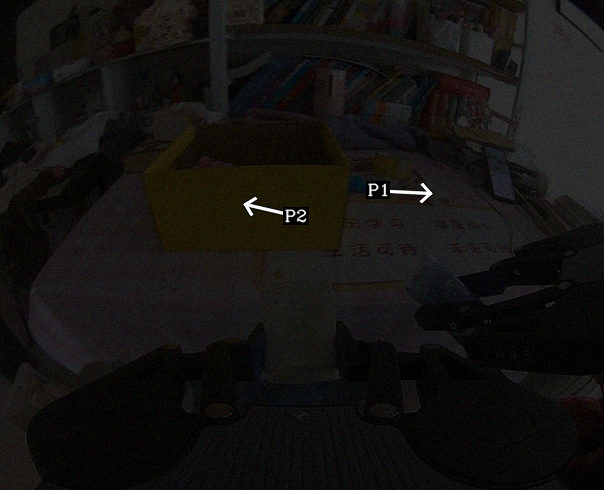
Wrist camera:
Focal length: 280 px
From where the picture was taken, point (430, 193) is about 47.1 centimeters away.
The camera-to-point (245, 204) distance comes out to 30.8 centimeters.
